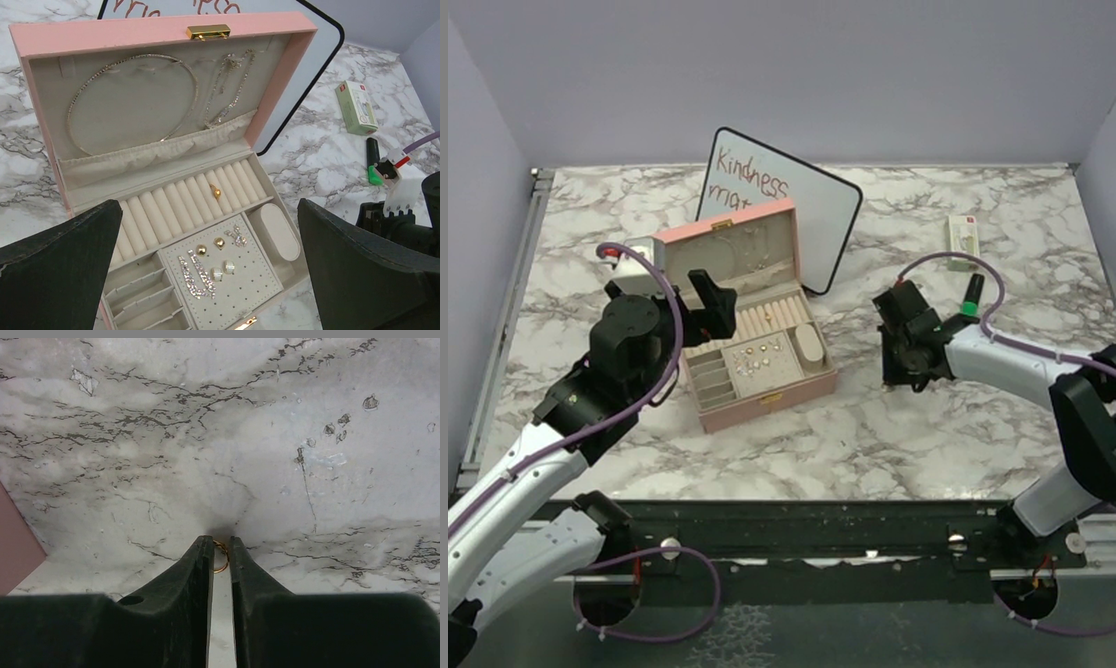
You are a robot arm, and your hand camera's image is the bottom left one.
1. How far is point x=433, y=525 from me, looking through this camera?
5.5 in or so.
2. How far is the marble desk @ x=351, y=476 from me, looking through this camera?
5.3 in or so.
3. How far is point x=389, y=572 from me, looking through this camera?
6.0 in or so.
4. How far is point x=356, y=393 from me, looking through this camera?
4.7 in or so.
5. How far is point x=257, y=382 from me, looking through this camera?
4.8 in or so.
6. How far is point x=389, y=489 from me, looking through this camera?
5.3 in or so.
